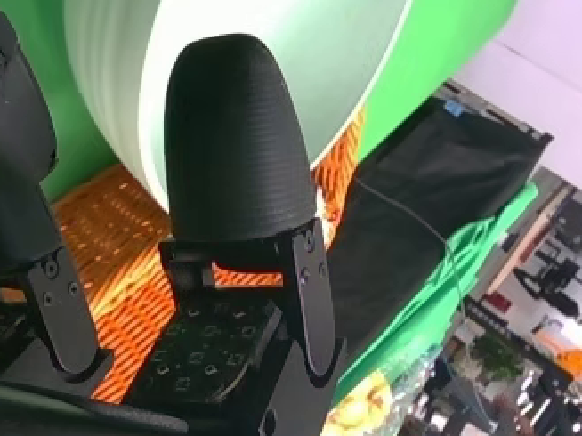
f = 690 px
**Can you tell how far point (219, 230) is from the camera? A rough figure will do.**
approx. 110 mm

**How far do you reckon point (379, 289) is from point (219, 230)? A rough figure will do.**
approx. 996 mm

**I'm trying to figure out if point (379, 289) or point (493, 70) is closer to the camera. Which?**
point (379, 289)

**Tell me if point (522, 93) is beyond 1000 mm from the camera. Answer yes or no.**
yes

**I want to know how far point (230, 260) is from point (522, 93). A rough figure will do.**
approx. 2584 mm

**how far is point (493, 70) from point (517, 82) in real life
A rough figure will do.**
approx. 95 mm

